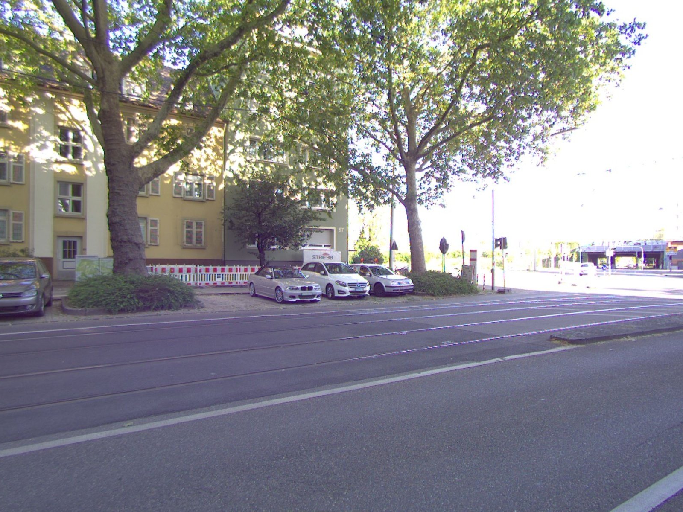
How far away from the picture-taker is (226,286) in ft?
66.5

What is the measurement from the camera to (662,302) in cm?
1516

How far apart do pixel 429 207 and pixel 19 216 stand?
908 inches

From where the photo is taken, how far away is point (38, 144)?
2189 cm

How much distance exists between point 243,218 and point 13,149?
1225 cm

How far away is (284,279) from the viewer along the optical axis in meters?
16.0

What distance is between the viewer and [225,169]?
27.5 m

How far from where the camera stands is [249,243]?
2836 cm

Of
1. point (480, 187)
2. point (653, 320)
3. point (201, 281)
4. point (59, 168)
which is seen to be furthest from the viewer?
point (480, 187)

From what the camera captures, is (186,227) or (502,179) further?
(186,227)

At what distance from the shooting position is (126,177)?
13965mm

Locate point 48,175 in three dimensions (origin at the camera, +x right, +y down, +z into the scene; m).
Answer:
(-15.77, -4.17, 22.15)

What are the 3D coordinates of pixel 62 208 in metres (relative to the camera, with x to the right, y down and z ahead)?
(-15.34, -2.49, 22.62)

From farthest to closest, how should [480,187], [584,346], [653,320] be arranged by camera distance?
[480,187], [653,320], [584,346]

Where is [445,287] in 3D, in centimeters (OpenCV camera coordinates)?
(501, 145, 2052)

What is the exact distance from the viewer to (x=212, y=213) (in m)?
27.5

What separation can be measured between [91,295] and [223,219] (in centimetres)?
1570

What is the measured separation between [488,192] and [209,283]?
1640 cm

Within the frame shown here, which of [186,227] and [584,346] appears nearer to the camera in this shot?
[584,346]

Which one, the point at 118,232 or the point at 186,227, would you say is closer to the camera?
the point at 118,232

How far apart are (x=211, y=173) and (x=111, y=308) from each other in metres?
16.6

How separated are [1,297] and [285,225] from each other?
15.9 metres

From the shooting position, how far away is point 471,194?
88.2 ft
